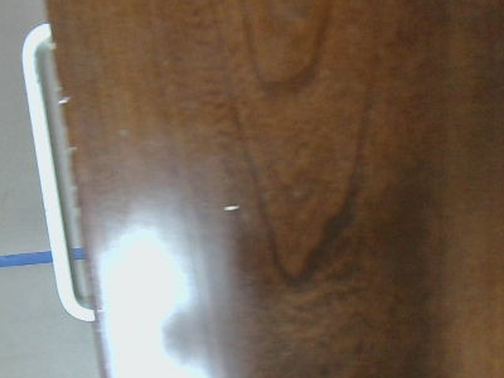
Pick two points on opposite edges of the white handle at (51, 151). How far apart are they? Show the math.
True size ~ 17.3 cm
Edges: (33, 29), (77, 318)
Apparent size = sqrt((77 - 33)**2 + (318 - 29)**2) = 292 px
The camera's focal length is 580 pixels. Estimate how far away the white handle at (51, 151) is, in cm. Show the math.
Distance = focal length * true size / apparent size = 580 * 17.3 / 292 = 34.4 cm
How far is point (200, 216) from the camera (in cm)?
27.5
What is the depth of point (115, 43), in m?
0.263
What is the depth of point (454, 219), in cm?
27.1
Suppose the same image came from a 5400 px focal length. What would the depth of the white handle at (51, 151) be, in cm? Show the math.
Distance = focal length * true size / apparent size = 5400 * 17.3 / 292 = 319.9 cm
